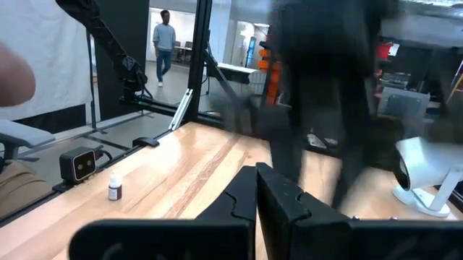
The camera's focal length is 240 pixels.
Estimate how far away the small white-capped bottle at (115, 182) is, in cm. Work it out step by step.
Physical span ≈ 4.4 cm
Endpoints: (115, 173), (115, 200)
Span in pixels = 200 - 173 = 27 px
Depth = focal length · physical span / span in pixels = 240 · 4.4 / 27 = 39.1 cm
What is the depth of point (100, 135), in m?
2.509
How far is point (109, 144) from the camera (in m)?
2.348
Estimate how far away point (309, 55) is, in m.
0.131
